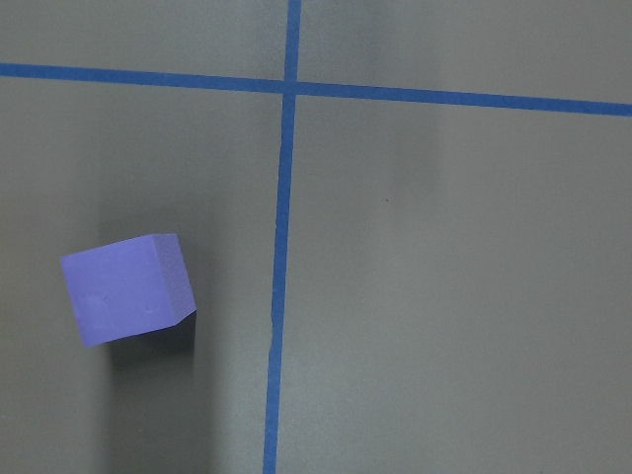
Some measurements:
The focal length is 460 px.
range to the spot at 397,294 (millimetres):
362
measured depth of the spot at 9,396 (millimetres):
346
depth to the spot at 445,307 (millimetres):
365
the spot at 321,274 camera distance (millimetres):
359
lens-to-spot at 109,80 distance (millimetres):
347
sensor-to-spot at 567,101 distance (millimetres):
368
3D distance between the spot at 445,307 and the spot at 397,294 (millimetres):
41
